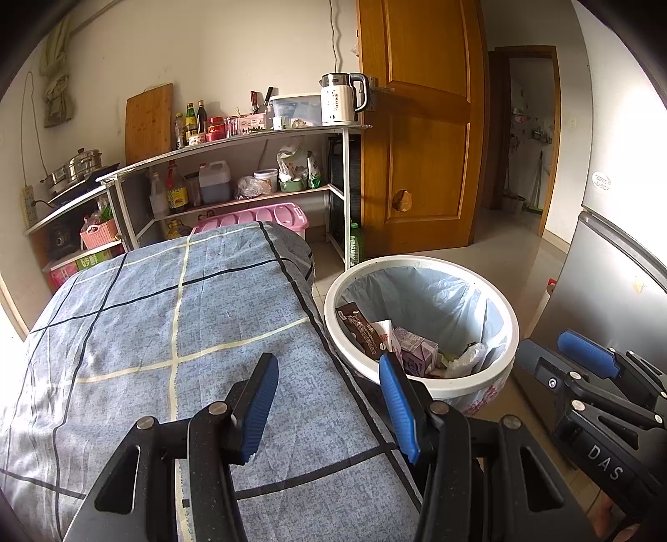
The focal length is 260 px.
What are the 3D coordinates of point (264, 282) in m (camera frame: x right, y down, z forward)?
(-0.089, -0.013, 0.339)

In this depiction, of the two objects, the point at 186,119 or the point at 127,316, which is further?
the point at 186,119

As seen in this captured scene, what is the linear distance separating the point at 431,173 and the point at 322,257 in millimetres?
781

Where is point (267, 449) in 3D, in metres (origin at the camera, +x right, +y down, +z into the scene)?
(-0.048, 0.118, 0.162)

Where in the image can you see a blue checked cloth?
(138, 334)

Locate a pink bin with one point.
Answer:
[267, 215]

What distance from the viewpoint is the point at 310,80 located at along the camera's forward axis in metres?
1.07

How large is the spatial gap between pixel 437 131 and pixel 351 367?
135.4 cm

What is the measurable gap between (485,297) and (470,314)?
3.8 centimetres

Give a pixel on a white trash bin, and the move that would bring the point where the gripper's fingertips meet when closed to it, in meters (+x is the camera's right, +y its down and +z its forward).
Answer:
(511, 317), offset (0.223, -0.003, 0.129)

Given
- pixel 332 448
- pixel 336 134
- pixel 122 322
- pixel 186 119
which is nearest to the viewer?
pixel 332 448

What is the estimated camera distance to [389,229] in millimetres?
1356

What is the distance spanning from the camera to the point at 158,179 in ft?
3.29

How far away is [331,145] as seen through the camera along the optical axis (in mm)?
1262

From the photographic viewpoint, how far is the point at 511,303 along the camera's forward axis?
1.08 meters

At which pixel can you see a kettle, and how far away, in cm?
(342,98), 78.8 cm

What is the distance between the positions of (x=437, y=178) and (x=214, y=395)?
1.45 m

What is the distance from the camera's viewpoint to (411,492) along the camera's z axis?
0.436ft

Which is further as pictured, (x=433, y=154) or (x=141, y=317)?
(x=433, y=154)

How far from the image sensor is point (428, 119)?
1.03 m

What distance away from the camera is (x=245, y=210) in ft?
4.13

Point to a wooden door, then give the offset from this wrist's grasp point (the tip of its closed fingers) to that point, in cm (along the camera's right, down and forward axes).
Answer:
(417, 138), offset (44.3, -81.9, 95.5)

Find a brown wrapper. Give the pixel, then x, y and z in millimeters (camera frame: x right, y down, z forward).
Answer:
(361, 329), at (33, 42, 278)
